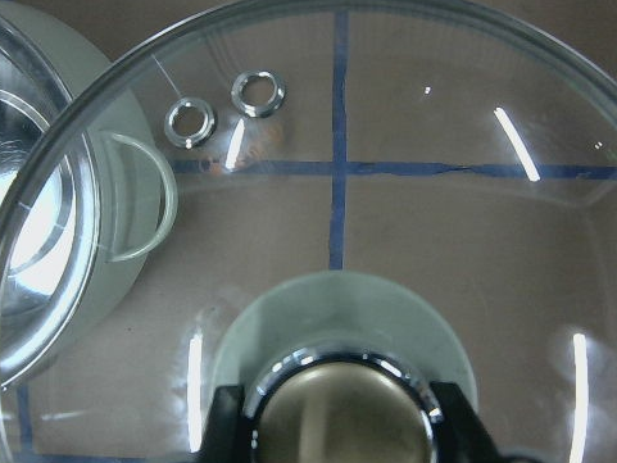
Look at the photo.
State how much farther from the camera pixel 335,123 is than pixel 72,62. Report lengths in millimetres. Just the number.
89
Give the depth of pixel 598,390 relative to the camera. Report lengths in millimetres. Just the number.
460
What's the range from the camera to pixel 163,384? Report lengths in millimetres. Just the number.
461
What's the distance to pixel 494,321 from the camera position? Report lengths in millimetres. Just the number.
451
